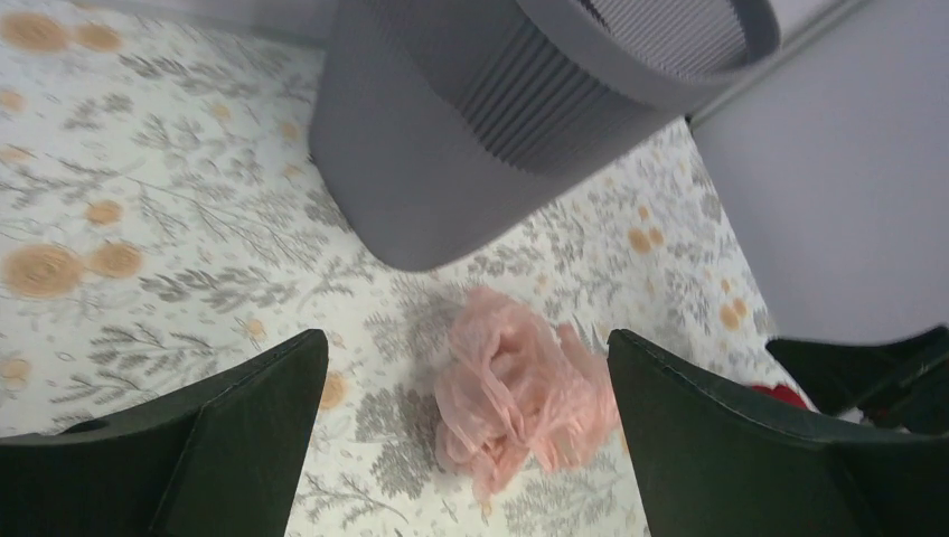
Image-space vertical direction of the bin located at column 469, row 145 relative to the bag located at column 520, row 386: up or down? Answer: Up.
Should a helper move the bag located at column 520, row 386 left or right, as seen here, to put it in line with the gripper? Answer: Left.
